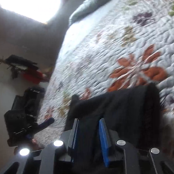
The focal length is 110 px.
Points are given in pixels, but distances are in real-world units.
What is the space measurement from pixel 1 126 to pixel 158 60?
2801 millimetres

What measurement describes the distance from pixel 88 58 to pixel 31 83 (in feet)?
8.32

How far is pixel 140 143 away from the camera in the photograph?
122 millimetres

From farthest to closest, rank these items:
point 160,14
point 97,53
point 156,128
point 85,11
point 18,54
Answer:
point 18,54
point 85,11
point 97,53
point 160,14
point 156,128

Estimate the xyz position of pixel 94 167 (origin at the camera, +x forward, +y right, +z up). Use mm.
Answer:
(153, 12, -132)

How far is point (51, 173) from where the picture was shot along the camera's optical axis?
0.05 meters

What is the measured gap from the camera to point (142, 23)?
231mm

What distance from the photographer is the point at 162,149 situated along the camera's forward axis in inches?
4.65

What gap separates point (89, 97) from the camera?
1.124 ft

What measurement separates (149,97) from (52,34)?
276.4cm

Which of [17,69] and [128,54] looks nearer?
[128,54]

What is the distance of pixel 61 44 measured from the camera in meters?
2.65

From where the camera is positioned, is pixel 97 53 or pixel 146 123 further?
pixel 97 53

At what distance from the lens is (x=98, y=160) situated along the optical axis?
0.16 metres

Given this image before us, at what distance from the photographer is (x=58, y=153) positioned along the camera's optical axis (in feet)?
0.23

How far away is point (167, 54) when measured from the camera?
148 mm

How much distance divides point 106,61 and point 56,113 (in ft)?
1.26

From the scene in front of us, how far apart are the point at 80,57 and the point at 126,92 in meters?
0.44

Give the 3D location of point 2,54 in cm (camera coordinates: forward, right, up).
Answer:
(235.6, -229.1, 92.5)

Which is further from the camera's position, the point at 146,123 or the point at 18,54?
the point at 18,54

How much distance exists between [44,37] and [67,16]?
885 mm

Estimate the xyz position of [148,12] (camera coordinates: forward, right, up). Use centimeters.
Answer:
(22.0, 16.2, 20.2)

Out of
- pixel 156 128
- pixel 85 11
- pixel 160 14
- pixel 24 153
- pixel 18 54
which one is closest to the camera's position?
pixel 24 153
